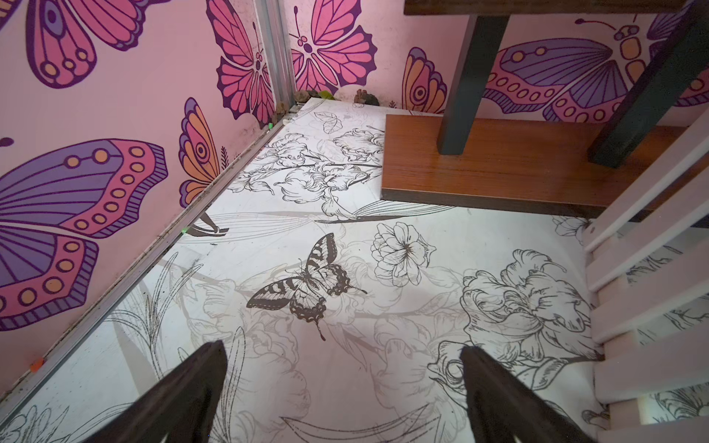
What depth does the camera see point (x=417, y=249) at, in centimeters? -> 21.8 centimeters
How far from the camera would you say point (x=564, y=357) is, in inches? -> 6.3 inches
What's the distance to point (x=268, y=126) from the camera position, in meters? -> 0.451 meters
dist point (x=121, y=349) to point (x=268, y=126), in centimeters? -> 36.8 centimeters
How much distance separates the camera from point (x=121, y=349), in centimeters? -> 17.3 centimeters
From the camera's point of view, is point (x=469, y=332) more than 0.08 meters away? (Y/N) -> Y
